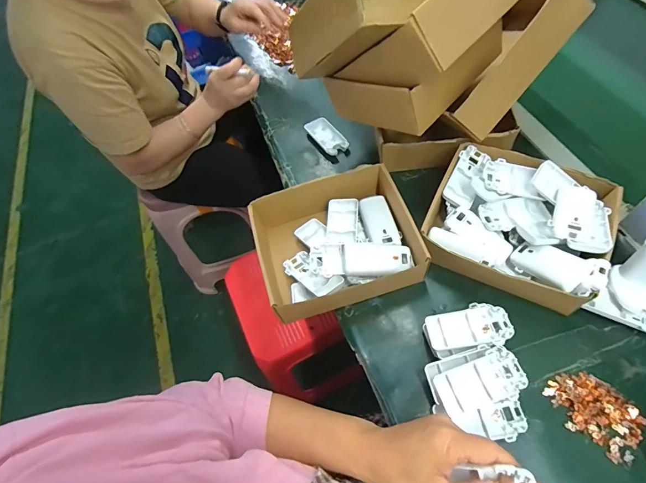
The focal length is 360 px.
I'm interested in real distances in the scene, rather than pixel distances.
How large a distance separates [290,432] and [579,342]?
1.184 feet

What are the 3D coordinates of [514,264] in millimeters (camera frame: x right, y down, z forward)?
(253, 31, 464)

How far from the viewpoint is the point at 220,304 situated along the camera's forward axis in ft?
4.40

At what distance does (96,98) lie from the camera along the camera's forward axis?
0.64 metres

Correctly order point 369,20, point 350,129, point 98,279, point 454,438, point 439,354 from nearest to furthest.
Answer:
point 454,438 → point 369,20 → point 439,354 → point 350,129 → point 98,279

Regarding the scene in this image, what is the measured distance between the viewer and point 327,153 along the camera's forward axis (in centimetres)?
63.9

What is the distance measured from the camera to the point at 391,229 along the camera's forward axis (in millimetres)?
523

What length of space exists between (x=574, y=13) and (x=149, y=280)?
1.48 meters

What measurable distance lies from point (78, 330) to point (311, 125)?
1412 mm

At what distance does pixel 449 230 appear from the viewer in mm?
487

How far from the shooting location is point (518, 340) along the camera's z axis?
43.9 centimetres

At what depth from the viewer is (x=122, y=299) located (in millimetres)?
1540

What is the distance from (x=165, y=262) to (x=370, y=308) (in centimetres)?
121.7

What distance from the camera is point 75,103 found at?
0.64 meters

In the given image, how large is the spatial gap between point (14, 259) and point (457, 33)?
2016mm

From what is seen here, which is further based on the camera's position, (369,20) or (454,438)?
(369,20)

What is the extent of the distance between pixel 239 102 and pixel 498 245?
0.55m

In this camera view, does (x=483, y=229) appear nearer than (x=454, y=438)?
No

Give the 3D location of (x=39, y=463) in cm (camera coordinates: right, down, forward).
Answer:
(-14.4, 11.3, 18.8)

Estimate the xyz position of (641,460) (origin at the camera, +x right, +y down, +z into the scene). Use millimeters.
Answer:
(331, 227, 361)

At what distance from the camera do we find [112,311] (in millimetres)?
1531

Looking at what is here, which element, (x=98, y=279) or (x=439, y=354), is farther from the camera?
(x=98, y=279)

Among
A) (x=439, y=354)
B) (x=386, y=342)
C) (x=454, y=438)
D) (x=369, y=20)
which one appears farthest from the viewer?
(x=386, y=342)
